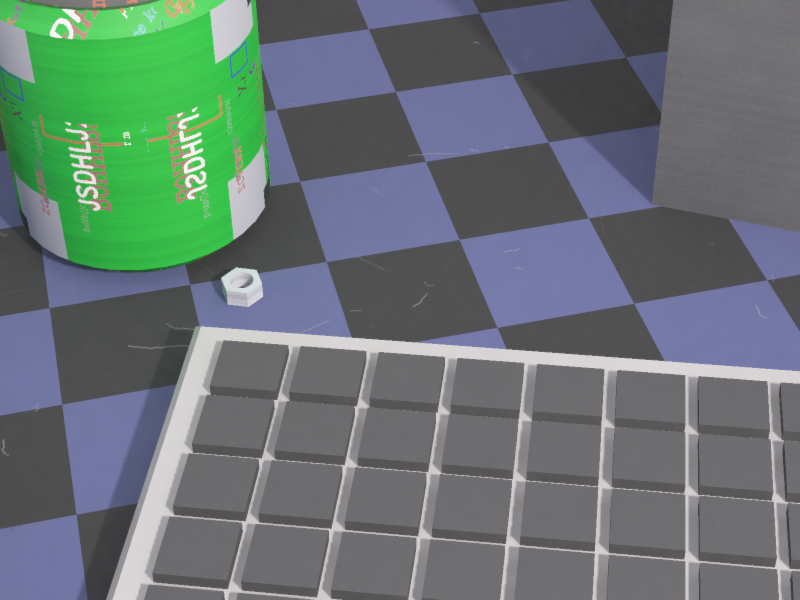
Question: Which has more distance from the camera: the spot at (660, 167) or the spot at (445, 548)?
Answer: the spot at (660, 167)

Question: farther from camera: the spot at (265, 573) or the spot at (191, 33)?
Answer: the spot at (191, 33)

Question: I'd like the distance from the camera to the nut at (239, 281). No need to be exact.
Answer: approximately 18 in

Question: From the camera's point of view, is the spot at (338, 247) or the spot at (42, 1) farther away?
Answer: the spot at (338, 247)

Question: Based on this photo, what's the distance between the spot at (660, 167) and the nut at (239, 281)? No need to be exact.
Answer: approximately 5 in

